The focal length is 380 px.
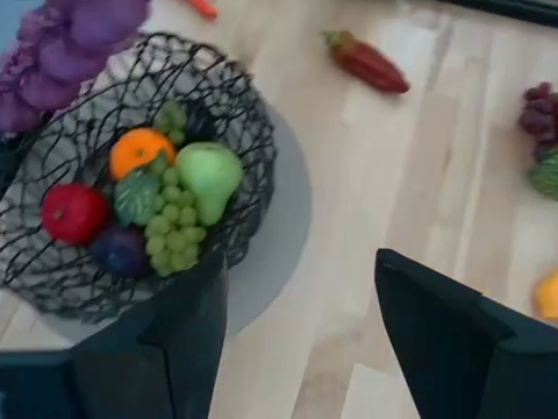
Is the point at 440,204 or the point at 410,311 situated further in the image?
the point at 440,204

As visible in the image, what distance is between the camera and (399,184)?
18.71 inches

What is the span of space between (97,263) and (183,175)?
0.134 meters

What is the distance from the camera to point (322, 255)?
0.443 metres

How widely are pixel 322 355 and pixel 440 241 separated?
192 mm

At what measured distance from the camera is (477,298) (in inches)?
2.97

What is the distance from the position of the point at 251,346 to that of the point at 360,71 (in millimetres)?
376

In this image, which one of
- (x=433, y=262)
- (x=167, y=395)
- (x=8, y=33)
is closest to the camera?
(x=167, y=395)

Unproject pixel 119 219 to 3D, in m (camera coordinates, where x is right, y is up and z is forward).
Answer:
(-0.171, -0.010, 0.396)

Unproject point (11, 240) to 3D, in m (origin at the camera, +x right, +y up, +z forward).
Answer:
(-0.313, -0.036, 0.425)

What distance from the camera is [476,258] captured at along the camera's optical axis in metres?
0.445

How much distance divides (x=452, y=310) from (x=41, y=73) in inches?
13.09

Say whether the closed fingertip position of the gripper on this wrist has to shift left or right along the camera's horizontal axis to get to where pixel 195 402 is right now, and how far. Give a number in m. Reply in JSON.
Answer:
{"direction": "left", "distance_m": 0.024}

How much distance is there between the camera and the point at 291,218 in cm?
45.8

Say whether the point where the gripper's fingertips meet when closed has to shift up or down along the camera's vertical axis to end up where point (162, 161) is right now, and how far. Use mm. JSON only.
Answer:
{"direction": "up", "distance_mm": 69}

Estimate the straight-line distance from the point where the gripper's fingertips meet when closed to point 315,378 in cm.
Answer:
33.1

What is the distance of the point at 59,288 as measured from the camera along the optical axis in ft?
1.280

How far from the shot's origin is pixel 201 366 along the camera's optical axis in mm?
81

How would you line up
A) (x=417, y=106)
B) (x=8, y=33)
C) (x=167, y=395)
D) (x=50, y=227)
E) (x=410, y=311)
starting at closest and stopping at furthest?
(x=167, y=395) < (x=410, y=311) < (x=50, y=227) < (x=417, y=106) < (x=8, y=33)

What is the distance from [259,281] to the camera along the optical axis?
16.99 inches

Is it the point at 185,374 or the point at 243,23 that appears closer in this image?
the point at 185,374

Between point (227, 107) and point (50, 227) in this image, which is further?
point (227, 107)

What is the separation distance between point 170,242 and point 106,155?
180mm

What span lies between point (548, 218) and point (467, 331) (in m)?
0.494

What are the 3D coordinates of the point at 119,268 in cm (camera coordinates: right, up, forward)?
(-16.6, -6.1, 38.5)

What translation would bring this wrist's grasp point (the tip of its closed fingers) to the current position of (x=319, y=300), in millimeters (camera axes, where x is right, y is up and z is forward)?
(38, -85, 316)

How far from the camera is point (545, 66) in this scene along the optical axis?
539 mm
